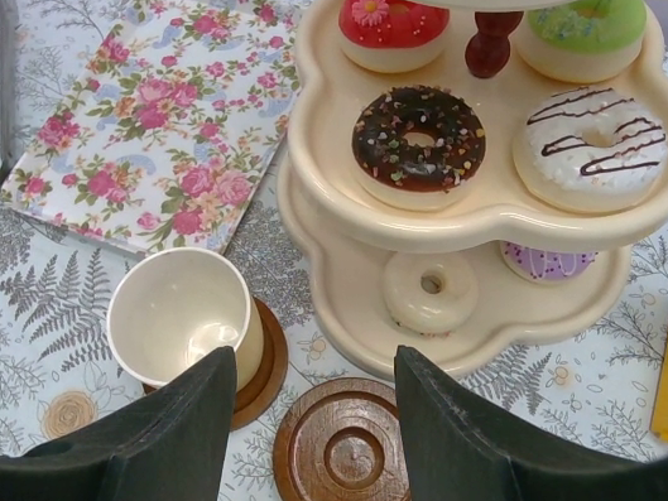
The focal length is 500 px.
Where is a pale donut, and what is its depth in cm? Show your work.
Position in the image: (421, 311)
Edges: (384, 295), (477, 293)
Span in the image = sqrt((477 - 384)**2 + (295 - 293)**2) = 93 px
Actual span ~ 6.6 cm
Distance from the camera = focal length * actual span / span in the image = 500 * 6.6 / 93 = 35.5 cm
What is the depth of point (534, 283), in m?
0.374
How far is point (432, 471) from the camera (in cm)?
10.0
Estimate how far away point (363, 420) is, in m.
0.345
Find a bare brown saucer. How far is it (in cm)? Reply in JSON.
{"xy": [339, 459], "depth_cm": 33.8}
